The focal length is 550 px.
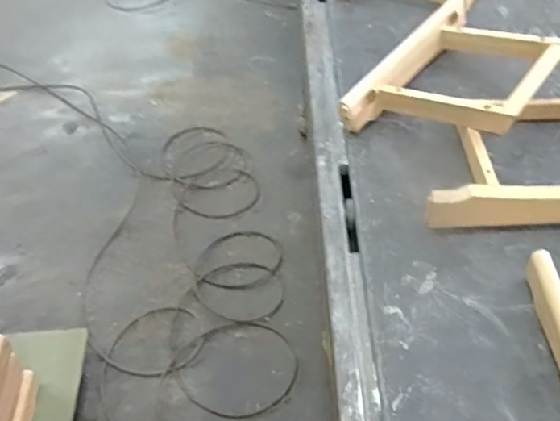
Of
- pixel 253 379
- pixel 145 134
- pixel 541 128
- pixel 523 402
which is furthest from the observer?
pixel 145 134

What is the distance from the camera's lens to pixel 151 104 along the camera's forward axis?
95.42 inches

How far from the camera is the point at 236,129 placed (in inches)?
86.33

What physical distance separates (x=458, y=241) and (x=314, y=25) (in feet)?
2.33

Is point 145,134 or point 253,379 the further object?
point 145,134

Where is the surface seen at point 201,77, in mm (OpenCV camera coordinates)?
(-298, -526, 2420)

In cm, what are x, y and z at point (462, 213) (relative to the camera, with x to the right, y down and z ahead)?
(30.8, 0.5, 89.2)

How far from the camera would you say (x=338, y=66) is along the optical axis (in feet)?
4.20

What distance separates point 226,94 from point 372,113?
1.38 metres

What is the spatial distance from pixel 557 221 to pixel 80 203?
65.92 inches

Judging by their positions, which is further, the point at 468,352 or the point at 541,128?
the point at 541,128

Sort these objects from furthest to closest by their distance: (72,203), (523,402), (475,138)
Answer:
(72,203) > (475,138) > (523,402)

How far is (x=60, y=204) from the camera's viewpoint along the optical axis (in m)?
2.11

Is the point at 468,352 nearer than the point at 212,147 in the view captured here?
Yes

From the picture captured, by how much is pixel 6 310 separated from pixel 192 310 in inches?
22.68

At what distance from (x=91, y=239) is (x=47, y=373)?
585mm

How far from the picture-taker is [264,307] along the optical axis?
5.600ft

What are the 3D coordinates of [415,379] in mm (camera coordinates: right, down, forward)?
(198, 247, 756)

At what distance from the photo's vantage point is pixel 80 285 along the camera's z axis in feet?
6.04

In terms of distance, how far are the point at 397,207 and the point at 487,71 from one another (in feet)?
1.34

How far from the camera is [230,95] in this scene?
2.41 metres

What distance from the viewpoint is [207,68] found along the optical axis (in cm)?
243.1

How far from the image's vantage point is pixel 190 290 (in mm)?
1779
